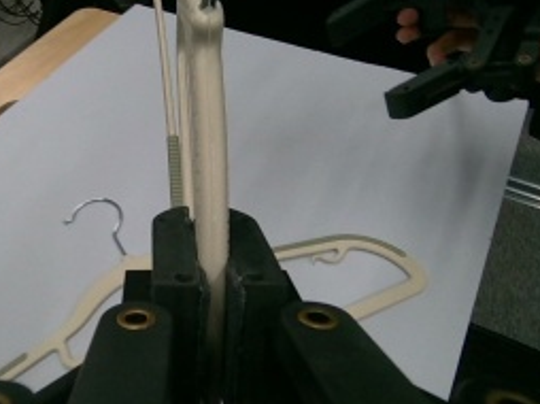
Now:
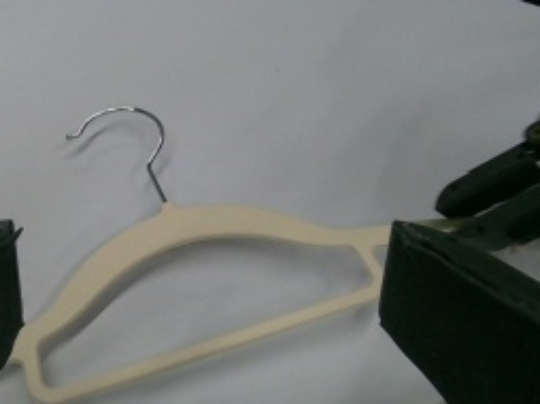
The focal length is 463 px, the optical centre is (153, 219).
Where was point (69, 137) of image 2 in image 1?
[65, 222]
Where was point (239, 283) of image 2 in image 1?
hidden
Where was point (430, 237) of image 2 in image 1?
on the gripper
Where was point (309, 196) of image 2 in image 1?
hidden
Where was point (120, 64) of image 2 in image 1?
[91, 166]
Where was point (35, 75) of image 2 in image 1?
[39, 181]
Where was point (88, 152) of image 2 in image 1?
[78, 228]
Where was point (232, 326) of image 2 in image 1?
hidden
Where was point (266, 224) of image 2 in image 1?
hidden
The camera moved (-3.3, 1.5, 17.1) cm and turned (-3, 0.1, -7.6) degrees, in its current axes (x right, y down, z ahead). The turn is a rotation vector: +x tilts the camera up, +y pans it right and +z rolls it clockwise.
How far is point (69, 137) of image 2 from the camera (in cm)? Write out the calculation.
Same point in image 1: (65, 222)
Lens distortion: small
With the camera's turn undone = (65, 222) rotated by (3, -0.1, 7.6) degrees = (66, 186)
Disparity in y = 186 - 137 = 49 px
Pixels from centre = 186 - 219 = -33 px
Depth = (focal length * move down - pixels from centre * move ahead) / disparity = (463 * 1.5 - (-33) * 17.1) / 49 = (694.5 - (-564.3)) / 49 = 1258.8 / 49 = 25.7 cm
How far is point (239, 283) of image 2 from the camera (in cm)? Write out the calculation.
Same point in image 1: hidden, so can't triangulate
Depth ~ 21.4 cm
